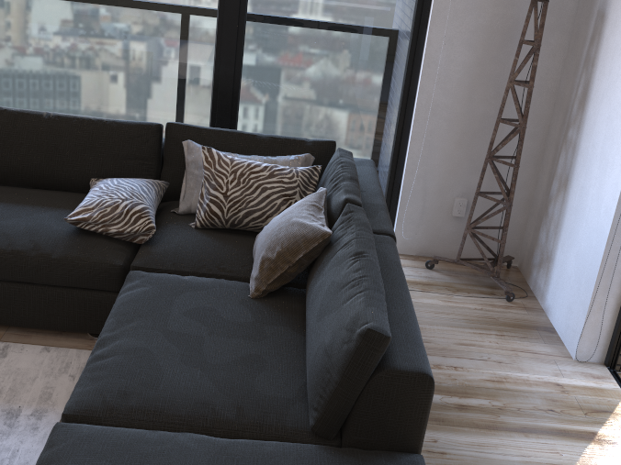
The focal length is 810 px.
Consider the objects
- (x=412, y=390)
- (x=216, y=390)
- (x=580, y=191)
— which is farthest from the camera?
(x=580, y=191)

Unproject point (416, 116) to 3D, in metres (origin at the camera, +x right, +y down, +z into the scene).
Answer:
(0.53, -0.59, 4.11)

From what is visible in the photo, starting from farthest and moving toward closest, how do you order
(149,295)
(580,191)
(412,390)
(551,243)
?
(551,243)
(580,191)
(149,295)
(412,390)

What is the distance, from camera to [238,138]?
144 inches

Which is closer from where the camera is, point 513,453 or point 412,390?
point 412,390

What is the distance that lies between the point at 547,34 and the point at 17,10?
2580 mm

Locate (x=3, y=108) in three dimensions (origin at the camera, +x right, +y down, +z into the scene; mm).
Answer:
(-1382, -557, 3643)

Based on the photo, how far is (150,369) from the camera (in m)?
2.35

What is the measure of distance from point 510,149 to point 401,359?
2.29 m

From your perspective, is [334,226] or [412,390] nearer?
[412,390]

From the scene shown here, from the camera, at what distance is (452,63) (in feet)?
13.2

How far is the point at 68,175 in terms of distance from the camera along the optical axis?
3617 millimetres

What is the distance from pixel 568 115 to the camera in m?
3.89

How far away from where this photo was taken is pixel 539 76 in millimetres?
4041

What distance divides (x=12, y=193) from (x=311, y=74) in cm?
156

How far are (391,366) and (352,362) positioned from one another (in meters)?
0.11

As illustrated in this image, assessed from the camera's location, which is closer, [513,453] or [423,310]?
[513,453]

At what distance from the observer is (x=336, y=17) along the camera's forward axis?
401 cm

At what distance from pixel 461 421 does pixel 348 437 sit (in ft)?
2.97

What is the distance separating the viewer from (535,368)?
11.1ft

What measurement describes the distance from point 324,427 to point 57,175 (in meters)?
2.01

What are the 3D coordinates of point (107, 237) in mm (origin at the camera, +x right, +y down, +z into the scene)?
(-809, 18, 3222)

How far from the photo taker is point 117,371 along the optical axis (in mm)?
2329
